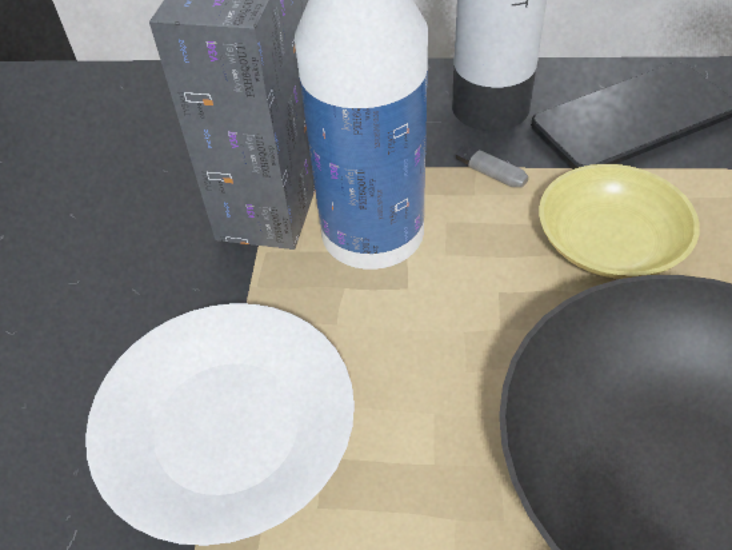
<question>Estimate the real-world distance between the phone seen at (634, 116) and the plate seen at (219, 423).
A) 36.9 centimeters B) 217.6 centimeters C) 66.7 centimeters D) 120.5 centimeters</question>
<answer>A</answer>
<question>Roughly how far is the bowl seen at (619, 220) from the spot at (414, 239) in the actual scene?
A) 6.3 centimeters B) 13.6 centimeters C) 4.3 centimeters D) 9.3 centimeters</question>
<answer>B</answer>
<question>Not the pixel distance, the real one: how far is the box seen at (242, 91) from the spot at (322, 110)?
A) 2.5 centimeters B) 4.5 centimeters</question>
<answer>B</answer>
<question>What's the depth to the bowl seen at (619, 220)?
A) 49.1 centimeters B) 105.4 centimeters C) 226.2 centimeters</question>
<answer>A</answer>
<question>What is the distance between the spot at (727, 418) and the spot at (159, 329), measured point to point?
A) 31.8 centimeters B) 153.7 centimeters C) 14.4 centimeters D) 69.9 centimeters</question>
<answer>A</answer>
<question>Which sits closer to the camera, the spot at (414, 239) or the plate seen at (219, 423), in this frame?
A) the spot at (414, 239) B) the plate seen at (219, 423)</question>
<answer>B</answer>
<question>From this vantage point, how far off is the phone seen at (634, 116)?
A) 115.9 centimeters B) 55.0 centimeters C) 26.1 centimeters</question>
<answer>B</answer>
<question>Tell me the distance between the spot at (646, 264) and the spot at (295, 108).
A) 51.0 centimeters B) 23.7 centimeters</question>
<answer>B</answer>
